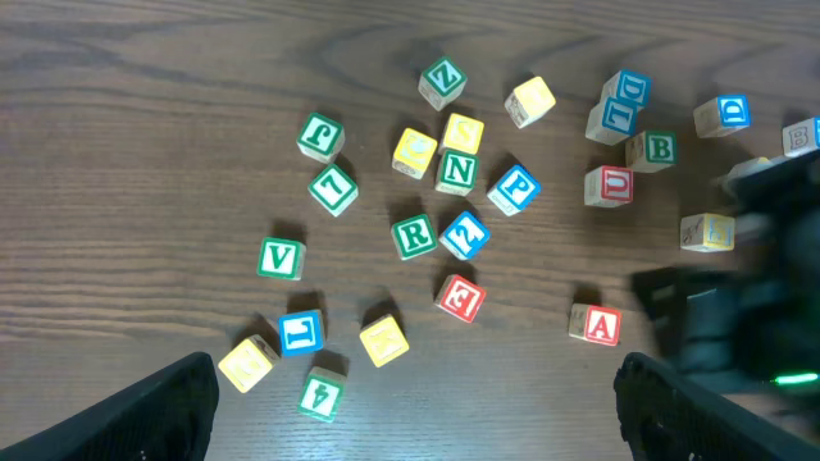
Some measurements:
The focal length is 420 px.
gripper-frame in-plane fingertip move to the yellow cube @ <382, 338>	left: 1 in; down: 6 in
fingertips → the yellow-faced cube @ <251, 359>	10 in
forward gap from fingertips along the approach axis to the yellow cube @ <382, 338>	7 in
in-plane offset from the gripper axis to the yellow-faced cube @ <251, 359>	left: 5 in; down: 6 in
